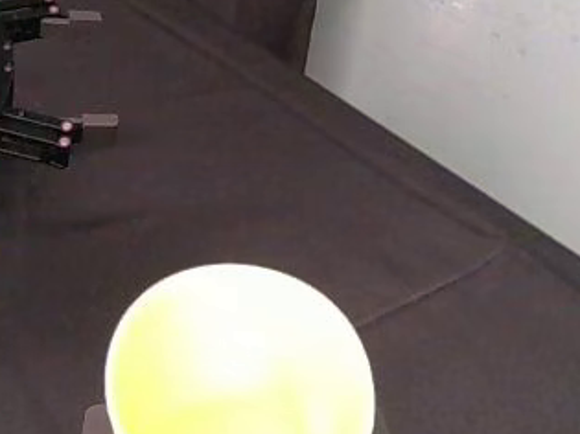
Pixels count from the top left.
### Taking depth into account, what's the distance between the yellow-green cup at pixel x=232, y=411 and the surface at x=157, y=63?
51.0 cm

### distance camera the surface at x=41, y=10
39.0 cm

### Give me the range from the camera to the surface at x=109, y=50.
65.5 cm

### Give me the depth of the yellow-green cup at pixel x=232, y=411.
18.5 cm

